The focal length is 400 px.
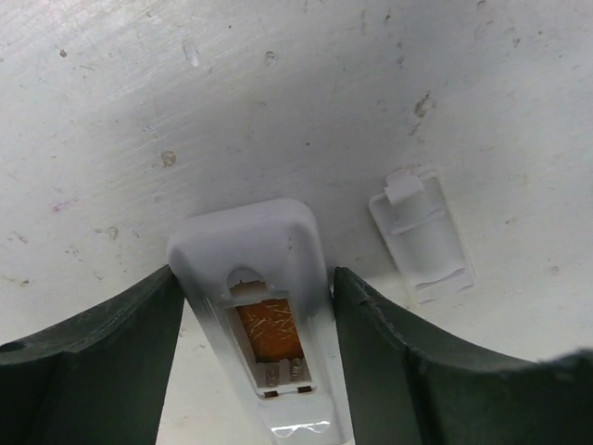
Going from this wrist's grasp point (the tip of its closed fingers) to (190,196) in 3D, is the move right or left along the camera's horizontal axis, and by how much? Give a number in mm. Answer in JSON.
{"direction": "left", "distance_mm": 21}

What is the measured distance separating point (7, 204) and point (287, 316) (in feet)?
0.339

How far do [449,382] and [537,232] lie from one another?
116 millimetres

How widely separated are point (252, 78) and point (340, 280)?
0.069 m

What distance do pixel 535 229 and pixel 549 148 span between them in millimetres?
31

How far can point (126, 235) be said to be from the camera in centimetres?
13.8

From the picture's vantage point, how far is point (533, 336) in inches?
7.00

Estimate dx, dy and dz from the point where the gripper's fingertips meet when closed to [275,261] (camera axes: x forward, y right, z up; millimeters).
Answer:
(-21, 8, 6)

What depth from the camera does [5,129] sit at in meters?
0.114

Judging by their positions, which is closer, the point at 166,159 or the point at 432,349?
the point at 432,349

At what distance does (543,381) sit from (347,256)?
109 millimetres

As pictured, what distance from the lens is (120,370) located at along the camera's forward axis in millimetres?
85

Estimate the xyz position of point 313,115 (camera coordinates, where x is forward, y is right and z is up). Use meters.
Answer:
(0.118, 0.005, 0.031)

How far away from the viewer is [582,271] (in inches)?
6.18

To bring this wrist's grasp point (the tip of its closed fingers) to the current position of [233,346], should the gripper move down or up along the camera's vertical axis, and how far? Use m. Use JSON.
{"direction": "down", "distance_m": 0.028}

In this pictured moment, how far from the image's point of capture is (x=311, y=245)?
130mm

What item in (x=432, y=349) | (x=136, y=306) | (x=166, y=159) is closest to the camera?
(x=432, y=349)

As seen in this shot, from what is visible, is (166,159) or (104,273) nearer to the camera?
(166,159)

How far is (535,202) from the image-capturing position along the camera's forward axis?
138mm

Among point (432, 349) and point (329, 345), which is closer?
point (432, 349)

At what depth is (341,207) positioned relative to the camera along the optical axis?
136mm

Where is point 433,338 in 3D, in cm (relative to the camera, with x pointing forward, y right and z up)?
(8.2, 2.8, -2.4)

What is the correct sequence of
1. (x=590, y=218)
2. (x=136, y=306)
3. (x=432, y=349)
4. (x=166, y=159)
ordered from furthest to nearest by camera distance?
(x=590, y=218), (x=166, y=159), (x=136, y=306), (x=432, y=349)

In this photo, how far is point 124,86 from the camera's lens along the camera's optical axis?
4.31 inches

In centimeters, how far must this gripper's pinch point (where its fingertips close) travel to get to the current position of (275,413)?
6.3

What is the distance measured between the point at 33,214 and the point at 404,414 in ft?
0.425

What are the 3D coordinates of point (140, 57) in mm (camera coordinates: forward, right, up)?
(106, -42, 44)
